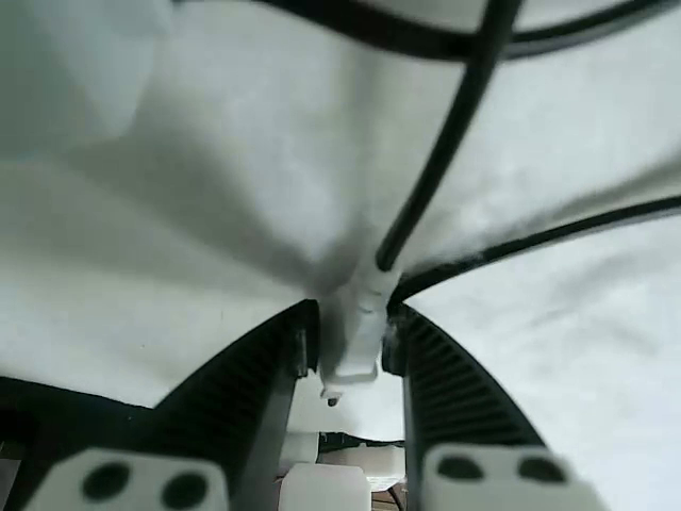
Query: Pixel (155,318) or pixel (315,253), which one's closer?
Result: pixel (315,253)
Query: I want to know how far pixel (176,475) is from the camera.
Result: 2.9 in
Query: Which lies at the greater depth: pixel (632,345) or pixel (385,211)?
Result: pixel (632,345)
Query: Distance, pixel (315,253) to pixel (176,475)?
Result: 2.0 in
Query: distance from camera to pixel (313,347)?
Result: 4.9 in
Query: Need depth of pixel (143,210) from the camera.
Result: 3.8 in
Query: Pixel (632,345) to pixel (155,318), how far?
Result: 5.4 in
